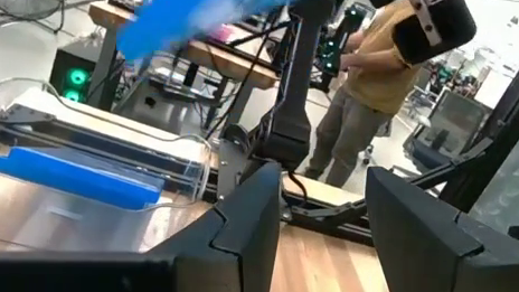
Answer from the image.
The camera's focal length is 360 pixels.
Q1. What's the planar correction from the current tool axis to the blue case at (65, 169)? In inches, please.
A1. left by 9.0 and down by 4.0

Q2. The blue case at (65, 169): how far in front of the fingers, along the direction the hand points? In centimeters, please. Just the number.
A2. 20.3

